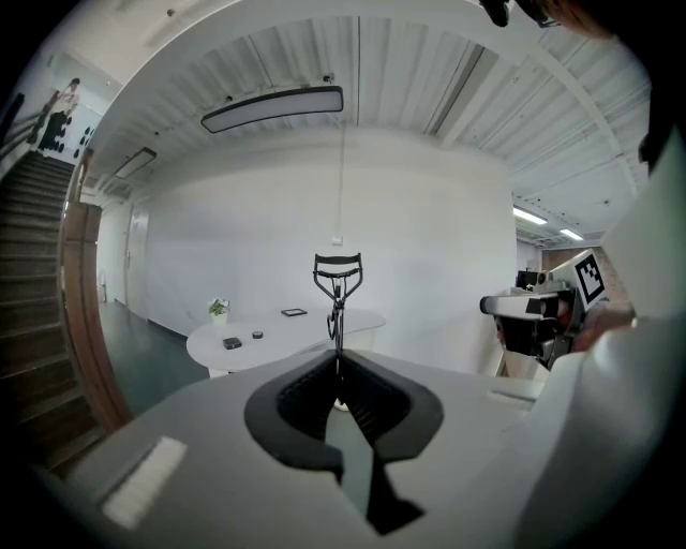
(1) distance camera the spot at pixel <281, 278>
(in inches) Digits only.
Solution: 57.2
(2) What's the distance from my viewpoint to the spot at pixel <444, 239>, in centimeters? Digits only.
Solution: 136.7
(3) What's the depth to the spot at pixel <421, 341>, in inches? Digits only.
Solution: 54.8
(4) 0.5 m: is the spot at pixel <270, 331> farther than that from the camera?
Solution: Yes.
